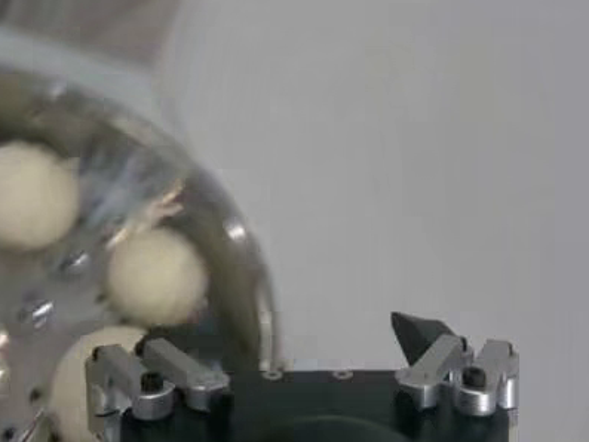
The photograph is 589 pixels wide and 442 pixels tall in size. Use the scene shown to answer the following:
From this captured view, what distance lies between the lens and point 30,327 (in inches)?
11.81

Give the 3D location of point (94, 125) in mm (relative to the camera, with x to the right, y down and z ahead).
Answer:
(-156, -74, 371)

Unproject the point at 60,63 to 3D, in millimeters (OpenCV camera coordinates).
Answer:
(-355, -239, 717)

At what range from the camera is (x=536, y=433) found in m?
0.432

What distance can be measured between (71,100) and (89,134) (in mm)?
31

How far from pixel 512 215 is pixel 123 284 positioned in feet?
1.166

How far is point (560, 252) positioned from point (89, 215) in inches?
15.96

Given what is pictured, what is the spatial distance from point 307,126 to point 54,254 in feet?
1.247

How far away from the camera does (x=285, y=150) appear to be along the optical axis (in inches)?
25.91

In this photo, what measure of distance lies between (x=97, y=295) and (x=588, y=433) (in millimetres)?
404

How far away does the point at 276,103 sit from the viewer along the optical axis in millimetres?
677

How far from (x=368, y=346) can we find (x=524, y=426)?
16.5cm

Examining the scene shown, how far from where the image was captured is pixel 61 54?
29.04 inches

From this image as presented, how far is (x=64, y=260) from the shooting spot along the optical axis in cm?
34.7

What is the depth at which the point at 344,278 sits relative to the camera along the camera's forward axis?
572mm

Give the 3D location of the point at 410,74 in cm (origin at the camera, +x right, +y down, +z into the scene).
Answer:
(13.0, -16.5, 55.5)

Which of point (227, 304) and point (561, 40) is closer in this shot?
point (227, 304)

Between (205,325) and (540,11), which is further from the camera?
(540,11)

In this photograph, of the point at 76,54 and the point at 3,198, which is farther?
the point at 76,54

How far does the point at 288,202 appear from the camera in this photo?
25.39 inches

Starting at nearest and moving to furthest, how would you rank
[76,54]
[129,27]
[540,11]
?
1. [540,11]
2. [76,54]
3. [129,27]

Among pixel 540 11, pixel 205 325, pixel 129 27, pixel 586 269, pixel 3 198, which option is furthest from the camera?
pixel 129 27

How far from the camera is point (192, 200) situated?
0.414 meters
